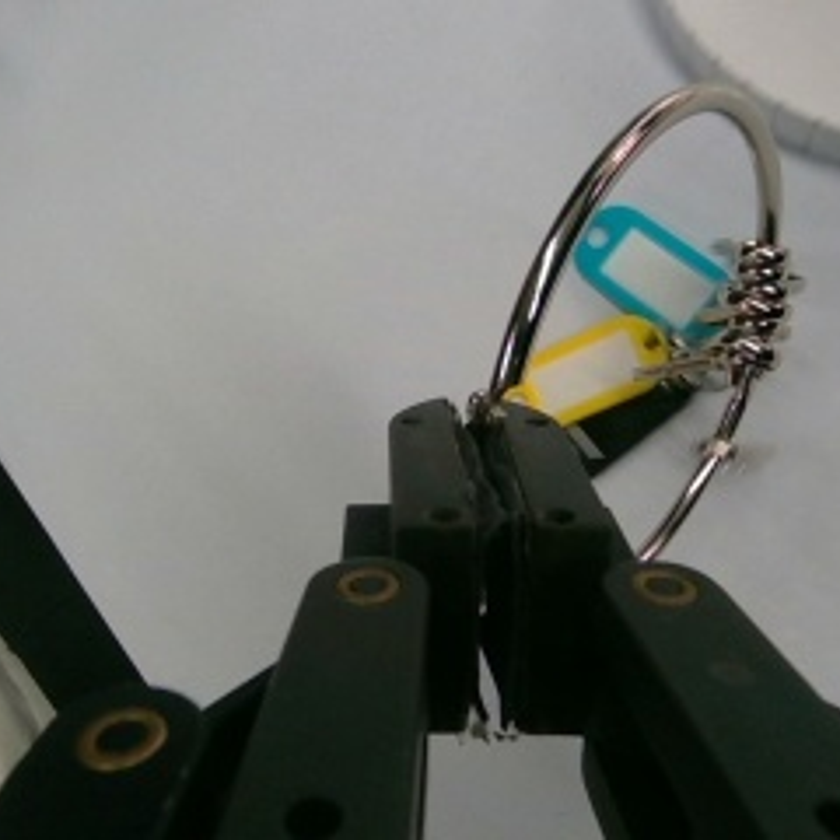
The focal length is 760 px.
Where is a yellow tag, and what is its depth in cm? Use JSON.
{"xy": [579, 383], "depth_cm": 20.6}
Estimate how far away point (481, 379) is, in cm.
22.0
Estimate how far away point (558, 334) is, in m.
0.214
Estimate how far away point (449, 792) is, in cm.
21.1
